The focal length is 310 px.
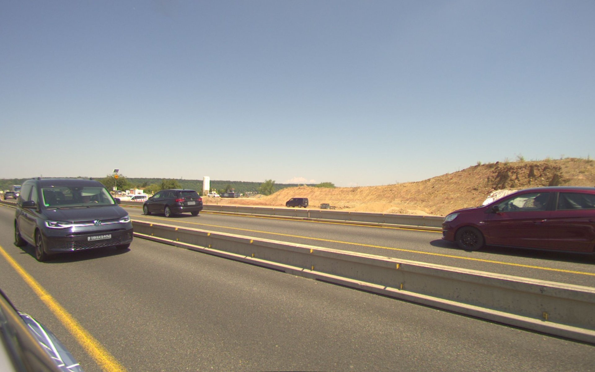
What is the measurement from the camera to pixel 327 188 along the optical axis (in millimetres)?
71155

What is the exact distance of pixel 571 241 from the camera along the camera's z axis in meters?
5.96

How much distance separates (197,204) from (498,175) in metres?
37.1

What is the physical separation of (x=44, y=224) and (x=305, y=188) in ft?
226

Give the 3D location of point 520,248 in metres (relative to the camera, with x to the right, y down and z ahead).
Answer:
(4.96, 1.35, 6.74)

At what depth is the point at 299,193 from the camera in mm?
74582

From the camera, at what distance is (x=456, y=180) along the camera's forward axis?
45.1 m

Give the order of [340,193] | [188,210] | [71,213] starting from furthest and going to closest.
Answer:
[340,193]
[188,210]
[71,213]

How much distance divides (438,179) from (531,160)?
13.1m

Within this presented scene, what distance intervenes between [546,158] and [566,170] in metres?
8.08

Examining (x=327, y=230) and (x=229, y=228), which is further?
(x=229, y=228)

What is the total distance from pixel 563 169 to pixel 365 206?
24020mm

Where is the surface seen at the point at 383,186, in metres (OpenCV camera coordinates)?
(17.46, 0.34, 59.50)

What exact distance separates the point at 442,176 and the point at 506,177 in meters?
13.2

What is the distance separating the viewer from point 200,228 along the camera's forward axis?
38.2 ft

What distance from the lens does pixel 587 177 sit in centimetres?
2891

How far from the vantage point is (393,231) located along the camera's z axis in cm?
1059

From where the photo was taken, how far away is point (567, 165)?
103 ft

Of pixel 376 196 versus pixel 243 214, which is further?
pixel 376 196

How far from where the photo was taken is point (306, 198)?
233 ft

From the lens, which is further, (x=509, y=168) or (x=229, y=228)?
(x=509, y=168)

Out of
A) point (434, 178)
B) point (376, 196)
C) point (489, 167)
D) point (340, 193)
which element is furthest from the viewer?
point (340, 193)

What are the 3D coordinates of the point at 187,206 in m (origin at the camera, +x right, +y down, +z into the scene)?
(-5.26, 1.06, 15.35)
